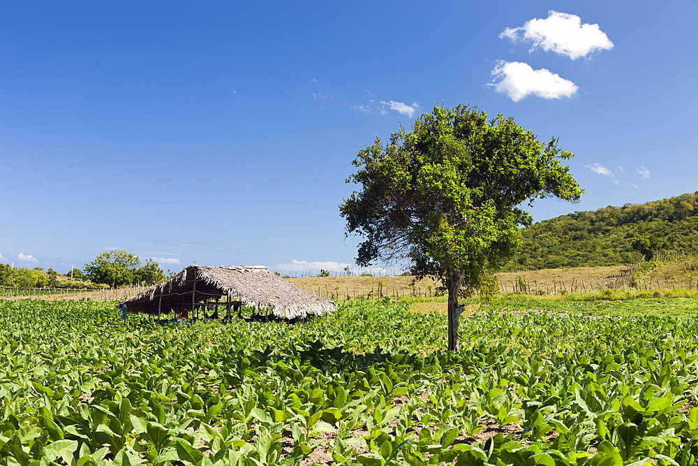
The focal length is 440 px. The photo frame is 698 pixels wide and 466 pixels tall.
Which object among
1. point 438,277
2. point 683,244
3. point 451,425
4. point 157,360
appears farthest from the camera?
point 683,244

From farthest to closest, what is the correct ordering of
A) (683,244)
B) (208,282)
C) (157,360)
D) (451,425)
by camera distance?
1. (683,244)
2. (208,282)
3. (157,360)
4. (451,425)

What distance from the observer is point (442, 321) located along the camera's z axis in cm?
1914

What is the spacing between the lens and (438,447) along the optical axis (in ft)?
14.1

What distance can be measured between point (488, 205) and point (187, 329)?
12.2 meters

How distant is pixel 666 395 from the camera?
206 inches

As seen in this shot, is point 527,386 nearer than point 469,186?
Yes

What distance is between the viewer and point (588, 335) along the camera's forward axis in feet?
44.8

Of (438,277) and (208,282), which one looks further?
(208,282)

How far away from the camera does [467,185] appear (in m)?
10.5

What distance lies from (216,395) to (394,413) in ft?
8.01

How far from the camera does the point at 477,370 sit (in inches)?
317

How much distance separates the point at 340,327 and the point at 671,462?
1289 cm

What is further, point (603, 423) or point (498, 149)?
point (498, 149)

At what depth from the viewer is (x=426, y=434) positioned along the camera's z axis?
4719 millimetres

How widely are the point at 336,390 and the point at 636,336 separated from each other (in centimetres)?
1078

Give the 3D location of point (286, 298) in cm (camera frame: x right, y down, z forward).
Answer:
(-300, 315, 2120)

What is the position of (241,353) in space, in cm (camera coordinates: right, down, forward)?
(-238, 266, 979)

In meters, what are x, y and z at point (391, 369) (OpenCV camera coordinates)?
(0.74, 2.39, 7.77)

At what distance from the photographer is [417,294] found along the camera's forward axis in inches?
1703

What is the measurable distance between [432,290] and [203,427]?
136ft

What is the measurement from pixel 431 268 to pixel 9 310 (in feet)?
86.5

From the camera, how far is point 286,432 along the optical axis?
575cm
